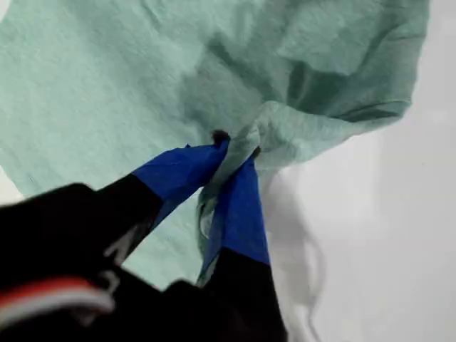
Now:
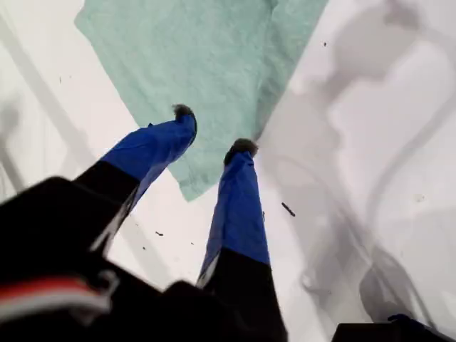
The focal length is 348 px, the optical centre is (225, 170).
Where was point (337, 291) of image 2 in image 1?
out of view
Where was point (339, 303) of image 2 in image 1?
out of view
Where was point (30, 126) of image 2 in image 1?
out of view
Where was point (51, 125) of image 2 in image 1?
out of view
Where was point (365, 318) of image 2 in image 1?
out of view
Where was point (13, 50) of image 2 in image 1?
out of view
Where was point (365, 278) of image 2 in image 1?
out of view
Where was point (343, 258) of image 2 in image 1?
out of view
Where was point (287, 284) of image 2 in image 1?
out of view
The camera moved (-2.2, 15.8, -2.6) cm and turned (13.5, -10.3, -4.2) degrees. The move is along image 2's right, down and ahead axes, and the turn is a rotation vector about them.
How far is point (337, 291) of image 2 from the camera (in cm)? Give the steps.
In image 1: out of view, so can't triangulate
Depth by eye ≈ 28.4 cm
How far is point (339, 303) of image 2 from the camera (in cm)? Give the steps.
In image 1: out of view, so can't triangulate
Depth by eye ≈ 28.4 cm
